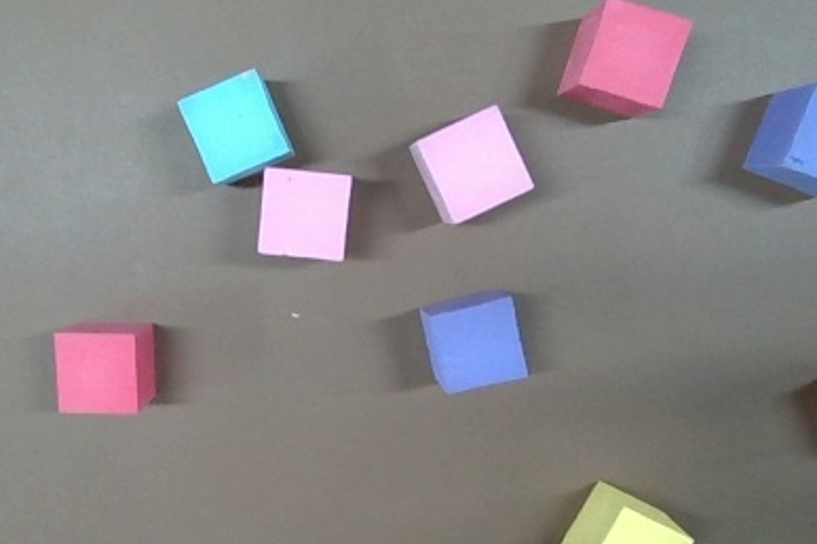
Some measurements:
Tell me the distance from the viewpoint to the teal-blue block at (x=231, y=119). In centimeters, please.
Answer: approx. 55.8 cm
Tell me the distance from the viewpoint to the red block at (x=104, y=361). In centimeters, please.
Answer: approx. 58.6 cm
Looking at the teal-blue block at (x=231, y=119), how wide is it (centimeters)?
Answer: approx. 5.8 cm
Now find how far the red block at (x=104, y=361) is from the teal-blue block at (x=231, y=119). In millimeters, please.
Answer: approx. 193 mm
